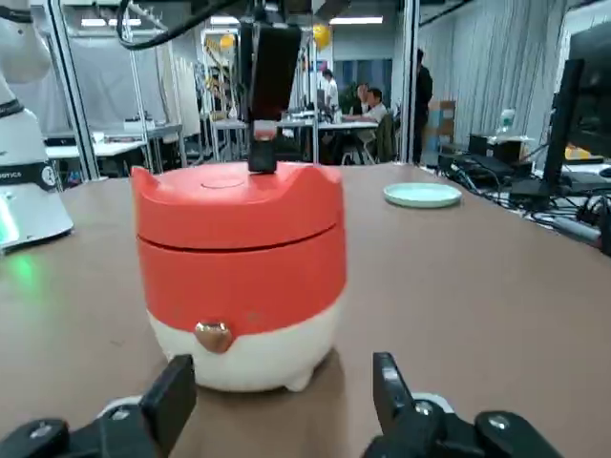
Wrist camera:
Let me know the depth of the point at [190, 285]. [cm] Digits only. 25.5
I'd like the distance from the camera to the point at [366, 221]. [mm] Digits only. 772
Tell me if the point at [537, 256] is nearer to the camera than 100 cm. yes
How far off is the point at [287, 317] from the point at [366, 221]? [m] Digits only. 0.528
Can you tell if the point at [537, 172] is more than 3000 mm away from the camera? no
